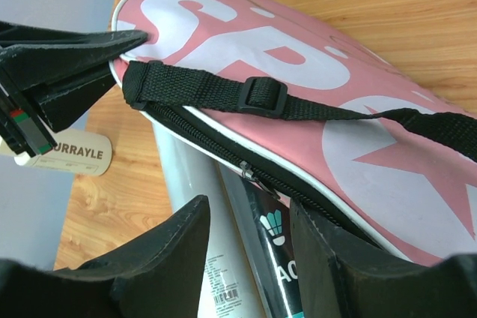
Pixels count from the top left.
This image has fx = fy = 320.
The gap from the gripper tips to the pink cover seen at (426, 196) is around 8.2 centimeters.
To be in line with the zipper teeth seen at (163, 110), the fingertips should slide 3.8 centimeters left.
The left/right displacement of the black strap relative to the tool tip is 3.5 centimeters left.
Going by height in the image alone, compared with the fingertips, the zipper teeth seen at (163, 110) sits higher.
